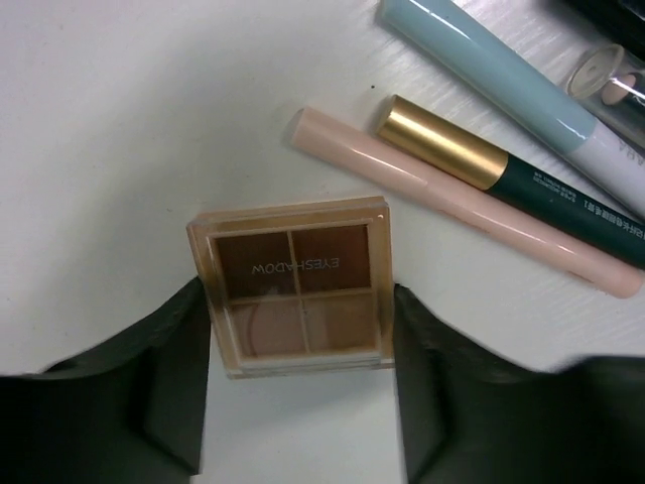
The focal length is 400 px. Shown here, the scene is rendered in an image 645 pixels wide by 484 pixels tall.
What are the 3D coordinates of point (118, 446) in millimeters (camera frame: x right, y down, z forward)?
(-37, 37, 70)

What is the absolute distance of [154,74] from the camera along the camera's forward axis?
0.119 meters

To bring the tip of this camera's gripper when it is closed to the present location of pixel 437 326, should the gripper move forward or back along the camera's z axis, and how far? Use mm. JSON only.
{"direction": "back", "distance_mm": 49}

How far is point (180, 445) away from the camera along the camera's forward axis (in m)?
0.099

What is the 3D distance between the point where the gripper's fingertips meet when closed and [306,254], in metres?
0.021

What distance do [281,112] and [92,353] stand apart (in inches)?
3.29

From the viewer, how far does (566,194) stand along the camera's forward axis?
12.2cm

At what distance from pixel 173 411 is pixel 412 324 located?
6.3 cm

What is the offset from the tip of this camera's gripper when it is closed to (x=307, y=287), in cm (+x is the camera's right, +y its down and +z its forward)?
(0.0, -0.3, -1.1)

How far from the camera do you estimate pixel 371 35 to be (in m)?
0.113

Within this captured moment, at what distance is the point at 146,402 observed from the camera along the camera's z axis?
0.263 feet

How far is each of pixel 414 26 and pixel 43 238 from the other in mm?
144

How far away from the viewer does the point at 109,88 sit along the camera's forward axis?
121 millimetres

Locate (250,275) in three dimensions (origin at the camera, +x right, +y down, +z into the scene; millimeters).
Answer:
(-26, 12, 137)

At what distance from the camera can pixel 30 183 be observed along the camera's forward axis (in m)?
0.134

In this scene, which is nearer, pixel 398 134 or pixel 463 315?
pixel 398 134

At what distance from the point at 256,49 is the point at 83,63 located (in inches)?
2.09

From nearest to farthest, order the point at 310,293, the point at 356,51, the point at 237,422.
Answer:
1. the point at 356,51
2. the point at 310,293
3. the point at 237,422

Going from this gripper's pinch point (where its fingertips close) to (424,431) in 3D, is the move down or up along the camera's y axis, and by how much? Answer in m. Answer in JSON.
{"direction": "down", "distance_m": 0.026}

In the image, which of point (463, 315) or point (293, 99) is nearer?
point (293, 99)

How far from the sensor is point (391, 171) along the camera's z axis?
123 millimetres

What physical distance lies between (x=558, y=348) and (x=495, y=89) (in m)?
0.108

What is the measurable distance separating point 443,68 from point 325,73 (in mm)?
35

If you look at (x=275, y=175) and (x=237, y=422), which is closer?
(x=275, y=175)

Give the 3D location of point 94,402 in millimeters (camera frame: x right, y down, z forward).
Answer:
(-37, 26, 63)

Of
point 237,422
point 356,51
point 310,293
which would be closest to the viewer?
point 356,51

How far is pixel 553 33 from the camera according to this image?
11.2cm
